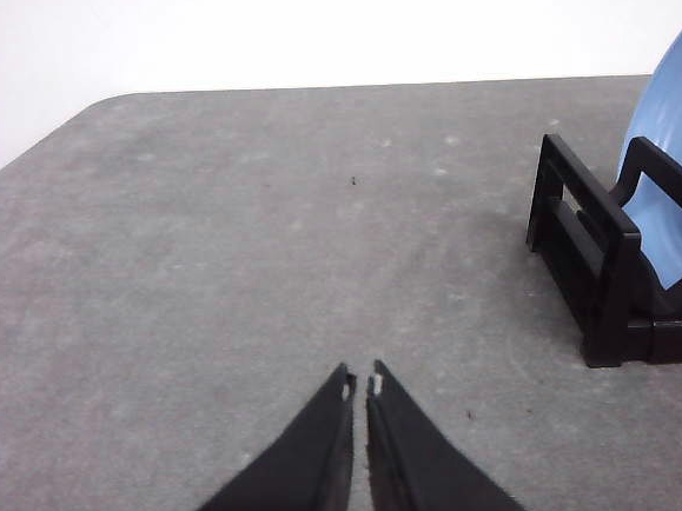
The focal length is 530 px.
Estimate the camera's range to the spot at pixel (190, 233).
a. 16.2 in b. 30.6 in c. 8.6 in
a

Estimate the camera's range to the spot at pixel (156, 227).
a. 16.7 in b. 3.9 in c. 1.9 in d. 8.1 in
a

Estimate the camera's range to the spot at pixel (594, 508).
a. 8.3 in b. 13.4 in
a

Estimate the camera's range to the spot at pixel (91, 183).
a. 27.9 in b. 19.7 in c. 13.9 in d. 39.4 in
b

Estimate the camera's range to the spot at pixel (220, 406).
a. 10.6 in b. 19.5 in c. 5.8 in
a

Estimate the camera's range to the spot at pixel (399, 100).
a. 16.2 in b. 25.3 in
b

